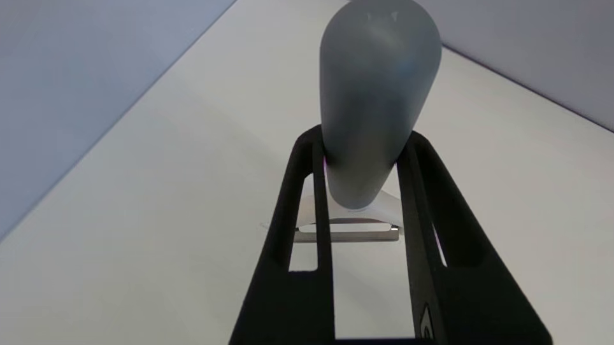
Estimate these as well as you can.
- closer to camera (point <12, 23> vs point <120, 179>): point <12, 23>
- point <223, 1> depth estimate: 406 mm
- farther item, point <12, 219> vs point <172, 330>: point <12, 219>
